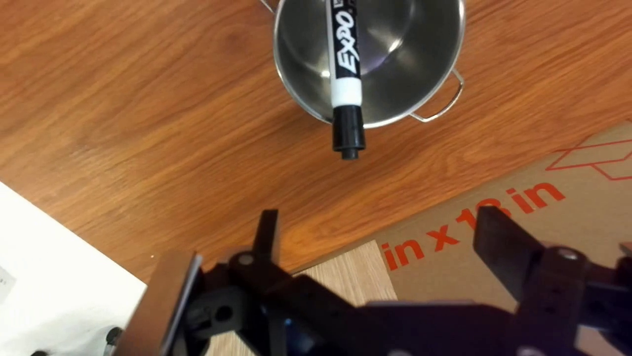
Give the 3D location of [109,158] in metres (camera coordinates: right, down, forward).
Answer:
(-0.155, -0.015, 0.270)

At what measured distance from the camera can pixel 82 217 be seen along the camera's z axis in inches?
11.78

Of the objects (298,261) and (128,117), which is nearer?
(128,117)

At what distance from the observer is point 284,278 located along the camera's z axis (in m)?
0.10

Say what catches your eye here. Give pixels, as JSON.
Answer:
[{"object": "marker", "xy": [345, 64]}]

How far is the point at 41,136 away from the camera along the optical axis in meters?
0.26

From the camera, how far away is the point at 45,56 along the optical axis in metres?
0.23

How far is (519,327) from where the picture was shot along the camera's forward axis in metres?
0.08

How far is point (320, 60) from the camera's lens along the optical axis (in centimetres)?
23.9

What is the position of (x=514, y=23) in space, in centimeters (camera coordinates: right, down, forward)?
(13.1, -10.4, 24.2)

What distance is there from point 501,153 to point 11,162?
1.244 ft

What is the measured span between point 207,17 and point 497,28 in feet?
0.62

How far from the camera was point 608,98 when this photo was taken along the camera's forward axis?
284 mm

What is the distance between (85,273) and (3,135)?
136.3 centimetres

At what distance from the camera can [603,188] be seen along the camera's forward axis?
0.903ft

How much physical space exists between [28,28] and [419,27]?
0.23m

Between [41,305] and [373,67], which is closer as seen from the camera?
[373,67]

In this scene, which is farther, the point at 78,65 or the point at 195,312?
the point at 78,65
